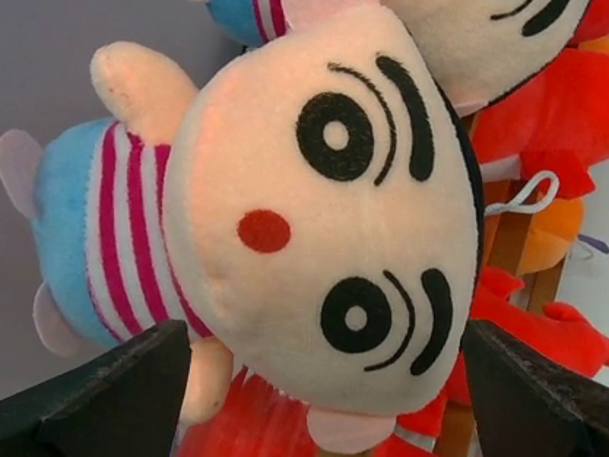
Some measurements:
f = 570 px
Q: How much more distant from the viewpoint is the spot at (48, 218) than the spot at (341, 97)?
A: 5.0 centimeters
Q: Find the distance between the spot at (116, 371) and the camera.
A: 10.6 centimeters
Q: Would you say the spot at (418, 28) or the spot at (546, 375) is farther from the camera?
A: the spot at (418, 28)
